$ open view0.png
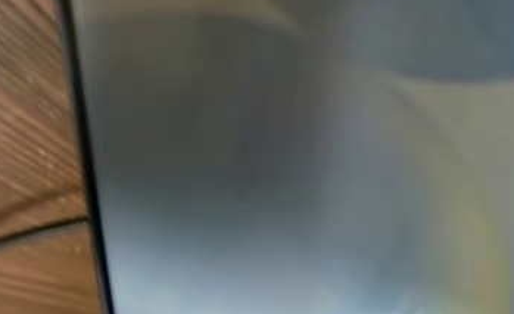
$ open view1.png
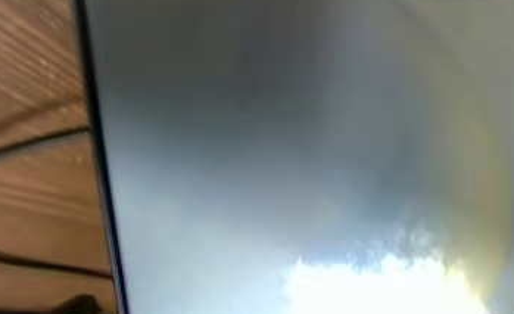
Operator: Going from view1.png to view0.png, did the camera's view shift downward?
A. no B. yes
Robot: A
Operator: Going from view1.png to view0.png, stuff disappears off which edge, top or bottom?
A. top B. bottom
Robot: B
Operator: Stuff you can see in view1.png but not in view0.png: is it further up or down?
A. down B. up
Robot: A
